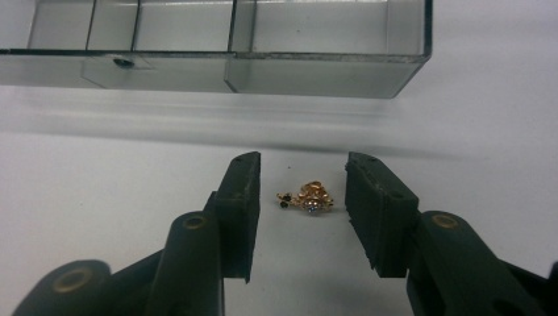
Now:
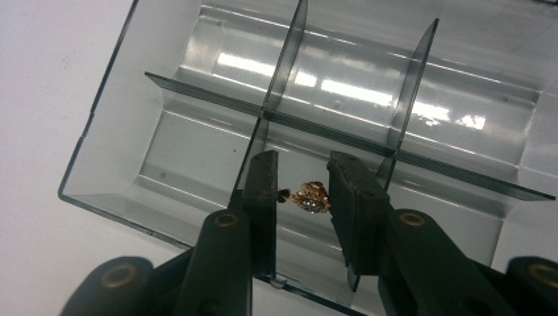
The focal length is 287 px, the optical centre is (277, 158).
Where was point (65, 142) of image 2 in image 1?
out of view
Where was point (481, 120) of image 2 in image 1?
out of view
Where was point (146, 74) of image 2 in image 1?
out of view
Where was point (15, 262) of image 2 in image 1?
out of view
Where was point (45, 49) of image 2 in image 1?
out of view
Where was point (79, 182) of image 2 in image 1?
out of view
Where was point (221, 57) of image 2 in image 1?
out of view
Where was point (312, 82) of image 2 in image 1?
out of view
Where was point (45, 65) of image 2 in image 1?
out of view
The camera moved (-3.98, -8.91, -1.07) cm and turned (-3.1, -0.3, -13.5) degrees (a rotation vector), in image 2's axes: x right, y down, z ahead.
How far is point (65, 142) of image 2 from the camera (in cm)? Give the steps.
In image 1: out of view, so can't triangulate
Depth ≈ 16.1 cm
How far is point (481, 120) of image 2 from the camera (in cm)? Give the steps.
In image 1: out of view, so can't triangulate
Depth ≈ 13.5 cm
